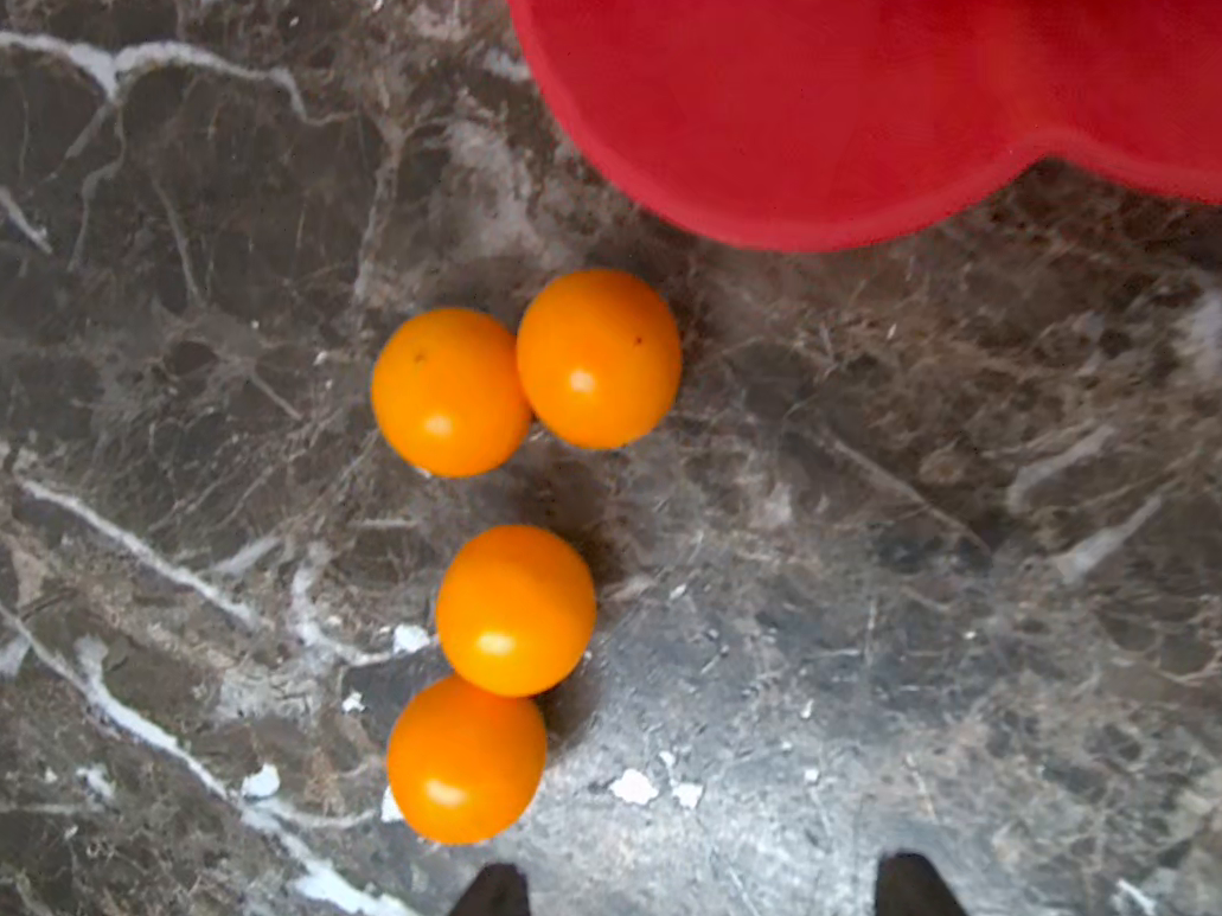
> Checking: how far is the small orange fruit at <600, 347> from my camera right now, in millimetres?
From where the picture was taken, the small orange fruit at <600, 347> is about 150 millimetres away.
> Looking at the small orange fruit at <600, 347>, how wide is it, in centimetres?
The real-world width of the small orange fruit at <600, 347> is close to 3.2 centimetres.
